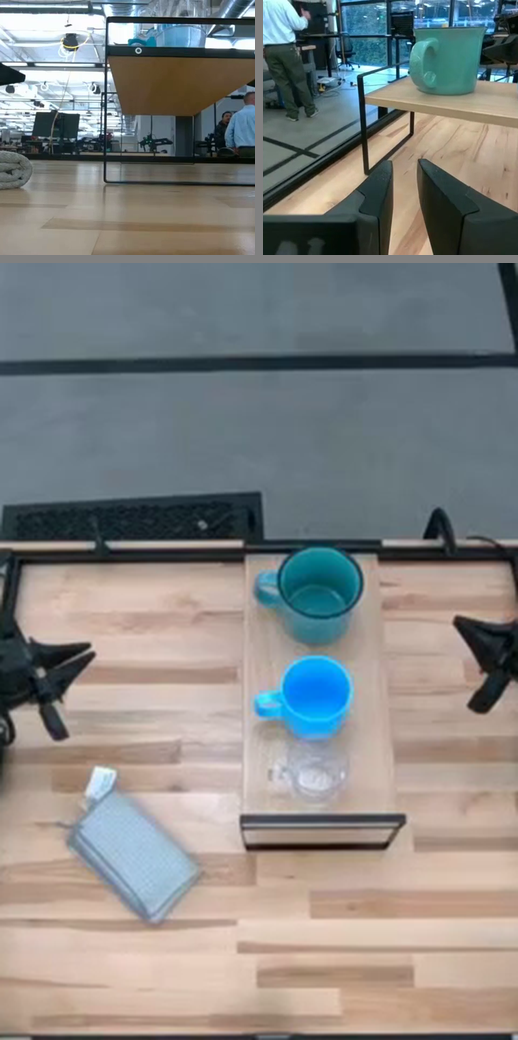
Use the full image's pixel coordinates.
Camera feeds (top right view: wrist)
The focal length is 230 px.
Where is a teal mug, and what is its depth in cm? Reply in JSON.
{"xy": [448, 57], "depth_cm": 32.8}
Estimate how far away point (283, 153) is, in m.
2.199
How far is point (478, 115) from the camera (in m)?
0.287
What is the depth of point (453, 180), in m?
0.081
